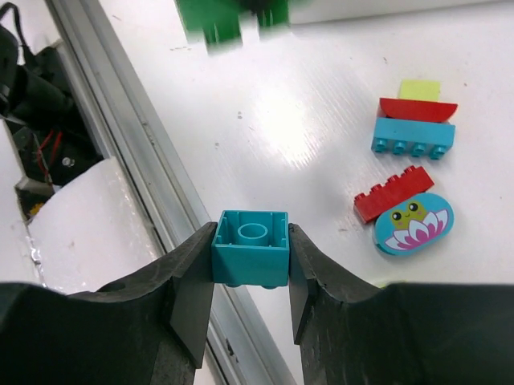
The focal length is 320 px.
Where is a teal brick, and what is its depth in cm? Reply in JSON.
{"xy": [250, 249], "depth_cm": 12.4}
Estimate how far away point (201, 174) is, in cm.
34.4
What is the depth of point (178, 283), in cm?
7.9
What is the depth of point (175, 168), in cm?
35.5
